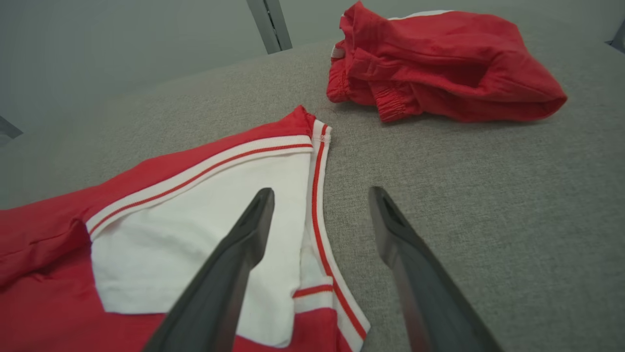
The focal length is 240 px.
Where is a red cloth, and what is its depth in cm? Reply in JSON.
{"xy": [446, 64], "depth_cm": 15.4}
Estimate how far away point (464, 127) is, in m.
0.178
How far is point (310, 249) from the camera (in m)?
0.146
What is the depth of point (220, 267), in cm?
6.8
